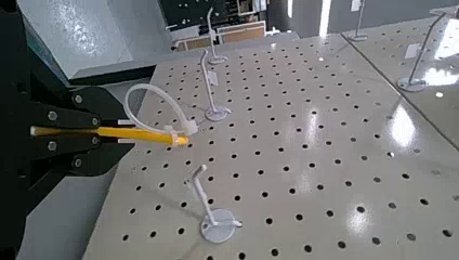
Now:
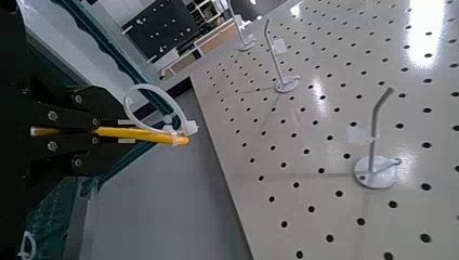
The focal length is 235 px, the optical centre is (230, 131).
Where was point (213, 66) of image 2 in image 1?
[179, 66]
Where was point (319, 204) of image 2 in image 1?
[161, 233]
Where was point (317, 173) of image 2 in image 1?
[179, 206]
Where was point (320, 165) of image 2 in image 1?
[187, 199]
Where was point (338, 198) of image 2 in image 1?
[177, 235]
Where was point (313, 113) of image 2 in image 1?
[216, 150]
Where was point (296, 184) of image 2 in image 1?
[158, 207]
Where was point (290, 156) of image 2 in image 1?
[172, 180]
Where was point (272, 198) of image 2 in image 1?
[133, 210]
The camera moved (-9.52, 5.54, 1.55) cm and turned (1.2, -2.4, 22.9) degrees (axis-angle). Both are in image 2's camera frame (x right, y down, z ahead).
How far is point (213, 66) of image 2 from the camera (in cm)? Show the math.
In image 1: (179, 66)
Lens distortion: small
Corrected for the turn = (179, 66) rotated by (-1.2, 2.4, -22.9) degrees = (169, 94)
Parallax in x = 169 − 213 = -44 px
Pixels from centre = 169 − 230 = -61 px
Depth = (focal length × move right − pixels from centre × move ahead) ÷ parallax = (235 × (-9.52) − (-61) × 1.55) ÷ (-44) = (-2237.2 − (-94.55)) ÷ (-44) = -2142.65 ÷ (-44) = 48.7 cm
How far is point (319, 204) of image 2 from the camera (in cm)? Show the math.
In image 1: (161, 233)
Lens distortion: small
Corrected for the turn = (161, 233) rotated by (-1.2, 2.4, -22.9) degrees = (217, 255)
Parallax in x = 217 − 319 = -102 px
Pixels from centre = 217 − 230 = -13 px
Depth = (focal length × move right − pixels from centre × move ahead) ÷ parallax = (235 × (-9.52) − (-13) × 1.55) ÷ (-102) = (-2237.2 − (-20.15)) ÷ (-102) = -2217.05 ÷ (-102) = 21.7 cm
